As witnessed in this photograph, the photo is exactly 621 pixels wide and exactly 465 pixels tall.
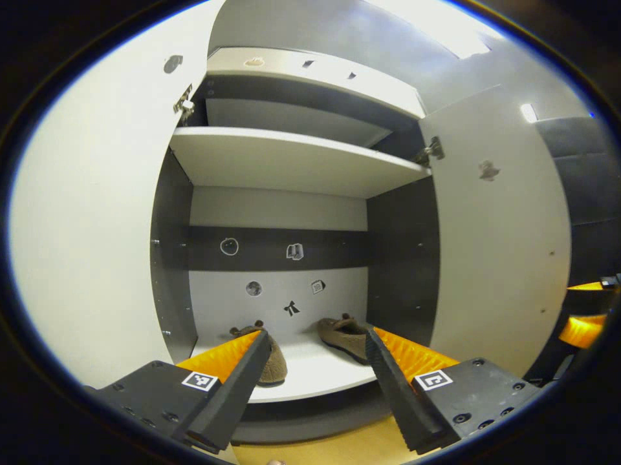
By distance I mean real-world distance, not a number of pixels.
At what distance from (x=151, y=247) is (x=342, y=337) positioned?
39.6 cm

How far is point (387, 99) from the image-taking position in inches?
13.46

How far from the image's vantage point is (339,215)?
580 millimetres

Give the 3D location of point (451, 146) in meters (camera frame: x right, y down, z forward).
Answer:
(0.273, -0.193, 0.304)

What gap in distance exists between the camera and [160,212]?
25.4 cm

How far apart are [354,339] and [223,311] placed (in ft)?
1.06

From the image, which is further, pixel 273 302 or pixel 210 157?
pixel 273 302

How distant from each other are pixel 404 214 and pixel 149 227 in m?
0.49

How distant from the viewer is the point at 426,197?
386 mm

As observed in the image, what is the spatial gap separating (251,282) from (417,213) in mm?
436

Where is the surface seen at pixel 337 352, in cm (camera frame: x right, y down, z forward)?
(6.2, 31.9, 40.4)

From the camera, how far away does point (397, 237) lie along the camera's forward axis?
1.569 ft

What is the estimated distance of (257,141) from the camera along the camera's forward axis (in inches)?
10.81

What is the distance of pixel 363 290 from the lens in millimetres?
583

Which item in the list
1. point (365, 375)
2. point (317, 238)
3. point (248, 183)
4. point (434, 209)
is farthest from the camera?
point (317, 238)

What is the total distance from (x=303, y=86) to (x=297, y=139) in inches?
6.56

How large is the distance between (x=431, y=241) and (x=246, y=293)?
44.8 centimetres

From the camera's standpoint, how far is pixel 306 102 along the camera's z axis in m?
0.36

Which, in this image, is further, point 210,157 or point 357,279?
point 357,279

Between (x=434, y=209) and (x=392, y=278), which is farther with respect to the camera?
(x=392, y=278)

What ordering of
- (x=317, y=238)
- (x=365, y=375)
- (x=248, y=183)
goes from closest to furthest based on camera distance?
(x=365, y=375) → (x=248, y=183) → (x=317, y=238)

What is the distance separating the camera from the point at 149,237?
0.604 ft

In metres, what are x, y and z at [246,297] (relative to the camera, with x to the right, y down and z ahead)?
(-0.162, 0.184, 0.477)
